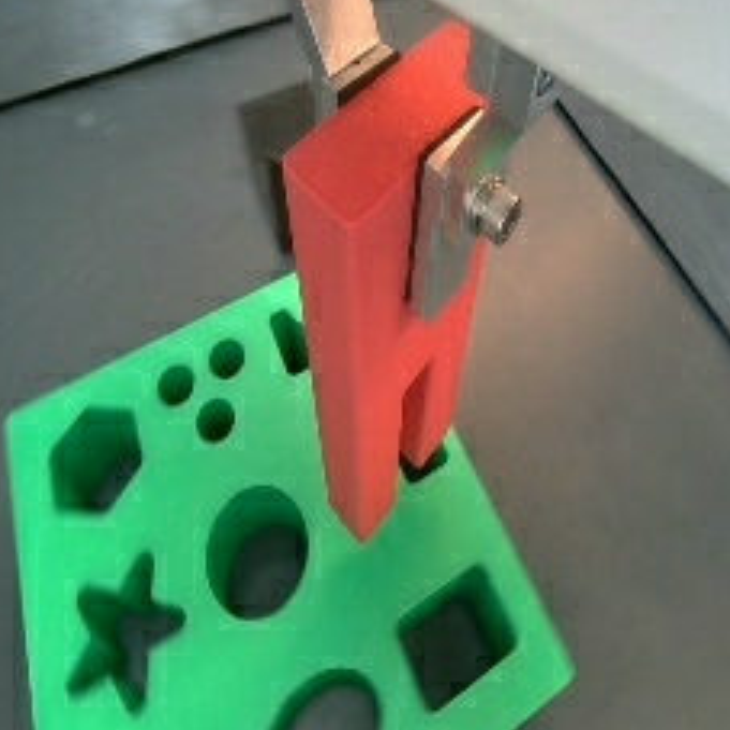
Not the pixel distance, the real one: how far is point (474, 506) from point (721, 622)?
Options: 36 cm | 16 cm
16 cm
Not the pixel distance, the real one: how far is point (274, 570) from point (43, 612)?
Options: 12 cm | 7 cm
12 cm
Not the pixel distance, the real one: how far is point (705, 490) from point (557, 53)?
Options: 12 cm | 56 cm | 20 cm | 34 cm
34 cm
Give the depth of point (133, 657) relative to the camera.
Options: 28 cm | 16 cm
28 cm
